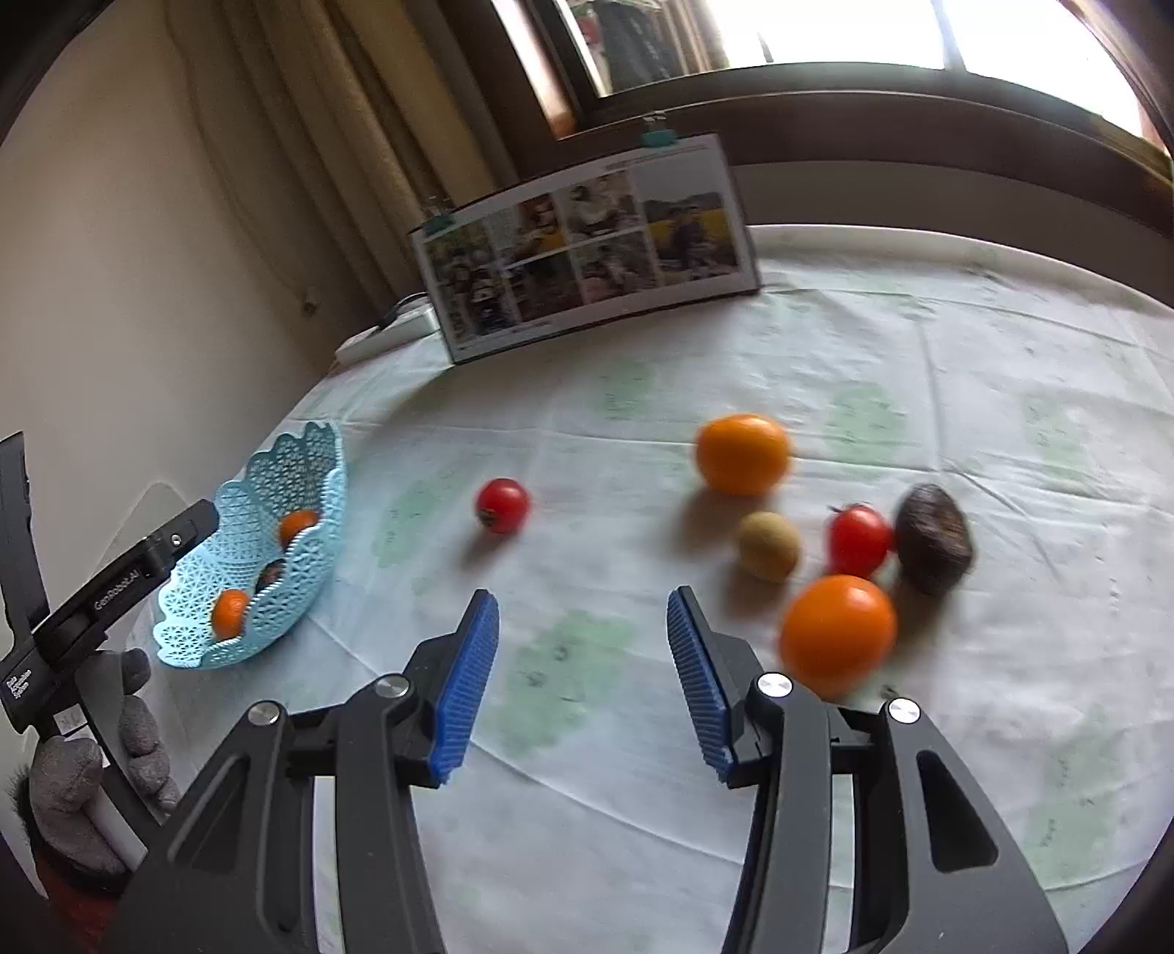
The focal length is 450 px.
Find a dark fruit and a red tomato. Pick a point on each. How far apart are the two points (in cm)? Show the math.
Dark fruit: at (934, 539), depth ≈ 11.9 cm
Red tomato: at (503, 505), depth ≈ 21.9 cm
Difference across the image ≈ 15.9 cm
Depth difference = 21.9 - 11.9 = 10.0 cm
Distance = sqrt(difference across the image^2 + depth difference^2) = sqrt(15.9^2 + 10.0^2) = 18.8 cm
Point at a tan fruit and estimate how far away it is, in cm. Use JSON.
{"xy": [769, 546], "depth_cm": 15.5}
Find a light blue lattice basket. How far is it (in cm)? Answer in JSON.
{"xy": [309, 470], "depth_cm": 31.7}
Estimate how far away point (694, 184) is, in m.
0.295
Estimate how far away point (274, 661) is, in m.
0.219
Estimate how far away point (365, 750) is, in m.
0.057
